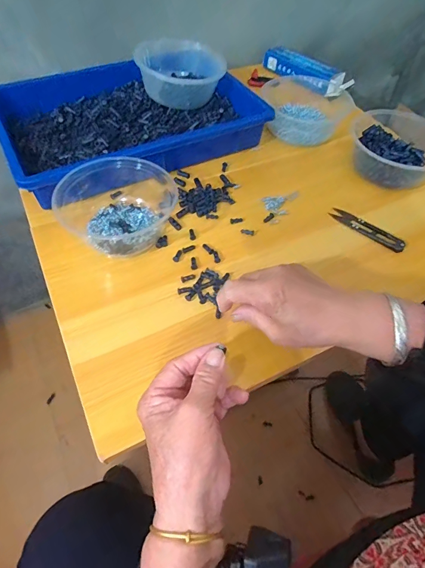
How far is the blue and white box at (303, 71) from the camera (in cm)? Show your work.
Endpoints: (265, 53), (347, 89)
Real span ≈ 17.1 cm
Apparent span = √((347 - 265)² + (89 - 53)²) = 90 px
Focal length ≈ 360 px
Distance = focal length × real span / apparent span = 360 × 17.1 / 90 = 68.4 cm
